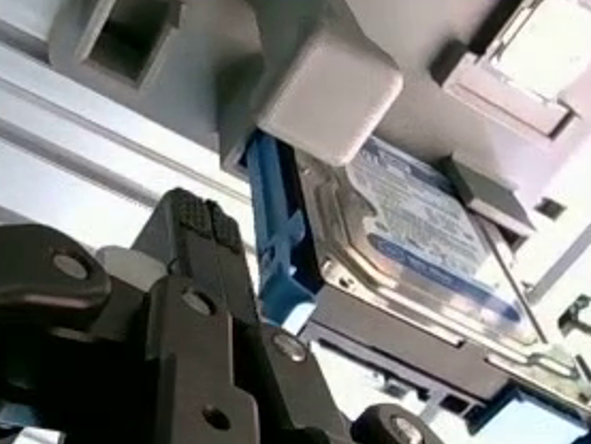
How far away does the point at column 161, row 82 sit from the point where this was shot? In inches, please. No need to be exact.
~14 in.
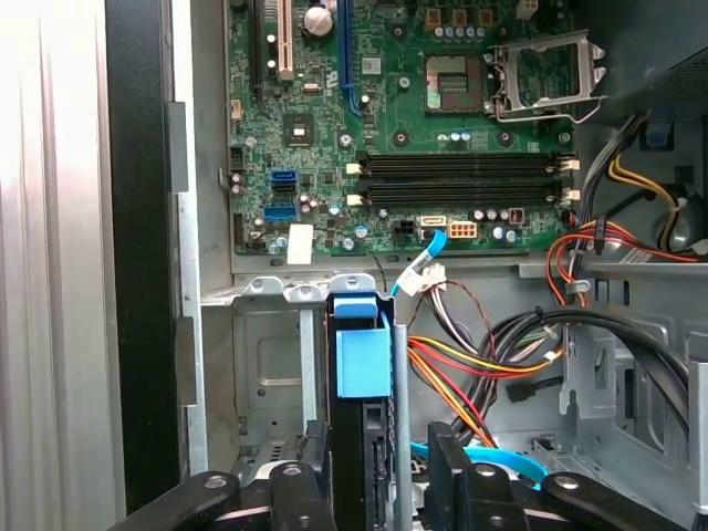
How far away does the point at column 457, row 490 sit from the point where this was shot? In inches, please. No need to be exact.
~4 in.
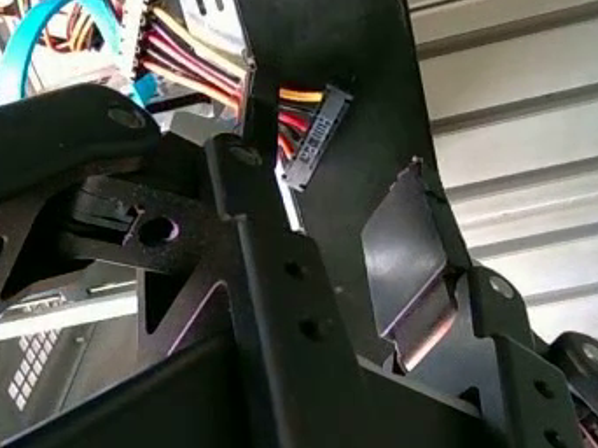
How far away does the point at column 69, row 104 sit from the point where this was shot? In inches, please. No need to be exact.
~4 in.
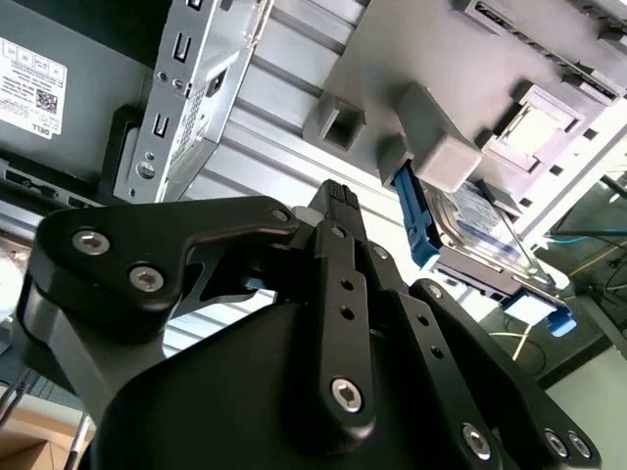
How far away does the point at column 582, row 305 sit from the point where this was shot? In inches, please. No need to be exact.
~59 in.
